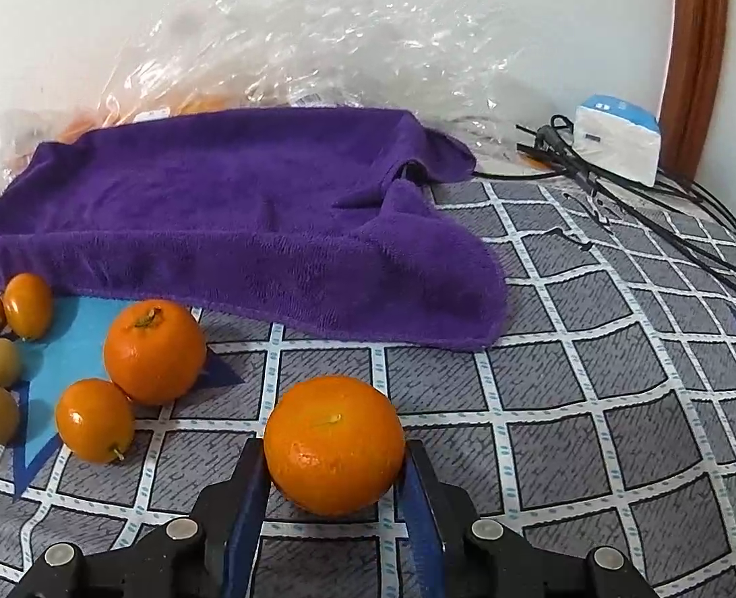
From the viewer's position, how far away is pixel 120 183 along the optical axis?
0.297m

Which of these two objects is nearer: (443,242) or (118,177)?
(443,242)

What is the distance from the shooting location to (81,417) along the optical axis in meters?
0.116

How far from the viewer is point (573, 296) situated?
0.623 ft

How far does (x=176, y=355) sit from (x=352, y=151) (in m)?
0.225

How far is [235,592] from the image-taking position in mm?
56

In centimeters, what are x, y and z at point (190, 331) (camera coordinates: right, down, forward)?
(-6.6, 1.1, 14.5)

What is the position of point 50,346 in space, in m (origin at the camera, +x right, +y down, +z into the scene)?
(-0.164, 0.020, 0.169)

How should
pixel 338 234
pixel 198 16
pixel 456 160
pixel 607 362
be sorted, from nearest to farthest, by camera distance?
pixel 607 362, pixel 338 234, pixel 456 160, pixel 198 16

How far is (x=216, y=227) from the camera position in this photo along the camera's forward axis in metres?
0.234

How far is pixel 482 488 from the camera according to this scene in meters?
0.124

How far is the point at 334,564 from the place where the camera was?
0.103 metres

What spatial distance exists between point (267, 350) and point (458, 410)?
0.081 m

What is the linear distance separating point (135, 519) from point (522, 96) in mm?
541

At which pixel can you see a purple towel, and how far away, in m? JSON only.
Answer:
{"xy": [259, 210], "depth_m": 0.241}

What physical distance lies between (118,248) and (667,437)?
0.842 feet

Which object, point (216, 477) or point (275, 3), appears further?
point (275, 3)

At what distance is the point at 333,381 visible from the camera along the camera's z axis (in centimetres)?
10.9
